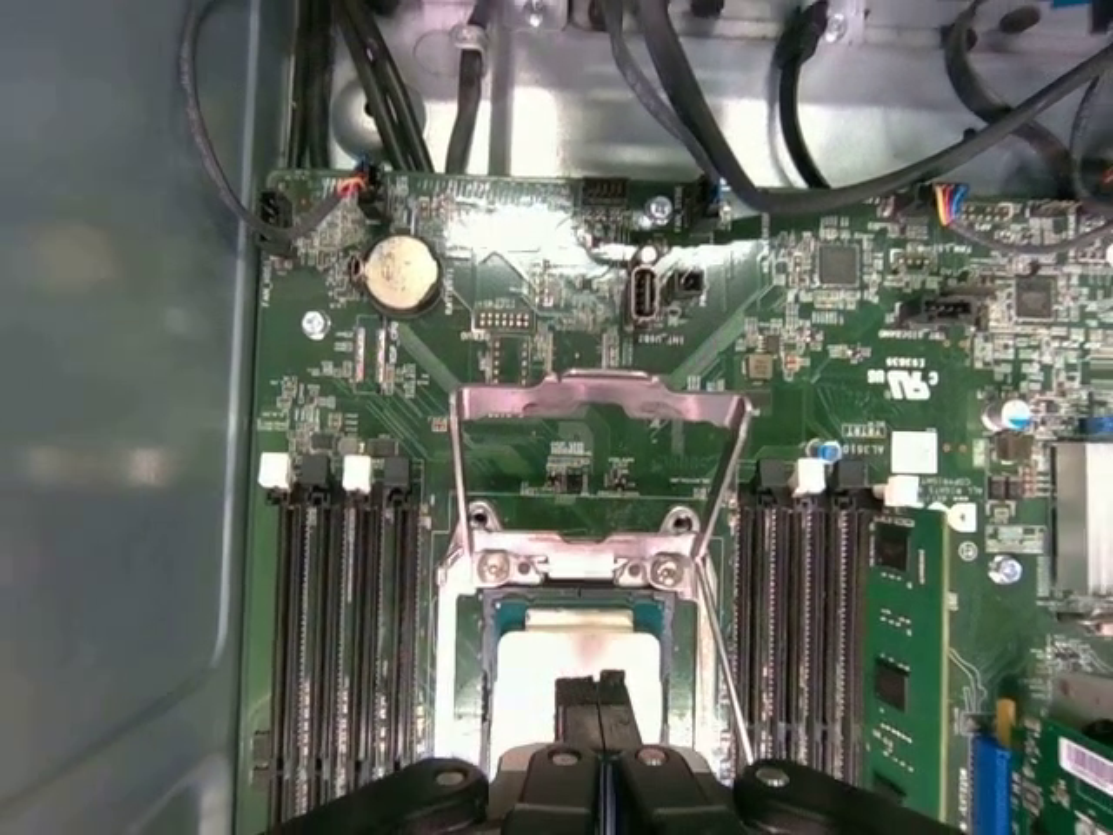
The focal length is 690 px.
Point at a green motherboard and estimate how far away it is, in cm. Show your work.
Pixel: (906, 373)
Opposite edges: (251, 502), (1056, 502)
Span in pixels = 1056 − 251 = 805 px
True span ≈ 22.5 cm
Depth = focal length × true span / span in pixels = 690 × 22.5 / 805 = 19.3 cm
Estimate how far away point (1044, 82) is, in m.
0.217
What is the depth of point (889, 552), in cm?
17.5
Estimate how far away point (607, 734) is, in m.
0.125
